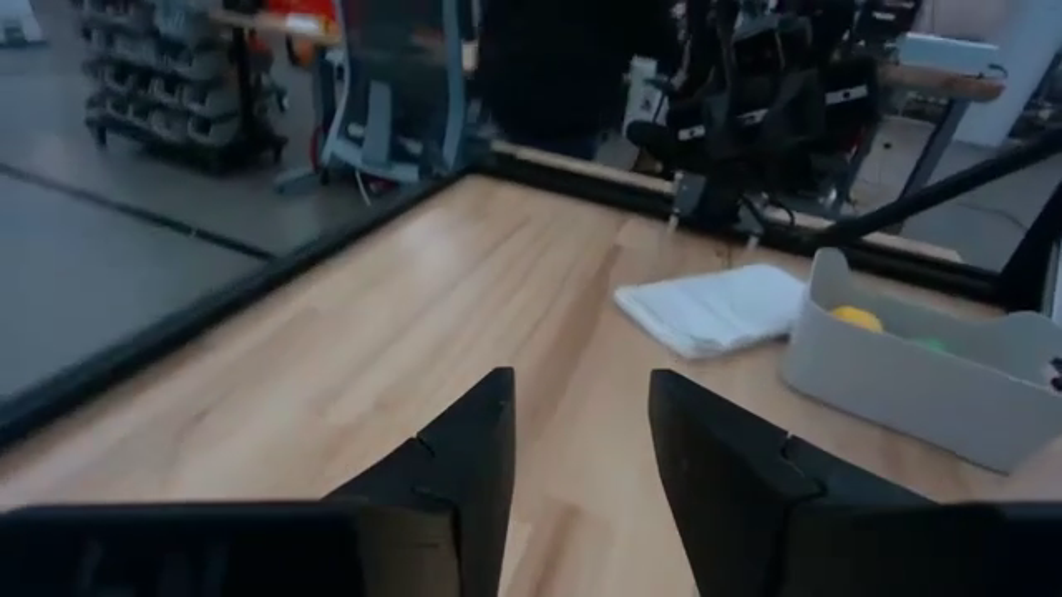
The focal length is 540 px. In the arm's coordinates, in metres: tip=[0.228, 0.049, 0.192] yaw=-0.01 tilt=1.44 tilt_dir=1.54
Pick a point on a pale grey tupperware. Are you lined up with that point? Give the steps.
Pale grey tupperware: at (968, 397)
Spot straight below the gripper: below the picture
Offset right in the picture ~ 0.331 m
Offset up in the picture ~ 0.223 m
Picture right, in the arm's axes = (cos(yaw), sin(yaw)) = (cos(-0.01), sin(-0.01)) = (1.000, -0.010)
Picture up, in the arm's axes = (-sin(yaw), cos(yaw)) = (0.010, 1.000)
Move = offset right * picture right + offset up * picture up = 0.331 * (1.000, -0.010) + 0.223 * (0.010, 1.000) = (0.333, 0.220) m
Goal = tip + move = (0.228, 0.049) + (0.333, 0.220) = (0.561, 0.269) m
Length of the move = sqrt(0.333**2 + 0.220**2) = 0.399 m
Lined up (within 0.02 m)? 0.399 >= 0.02, so no
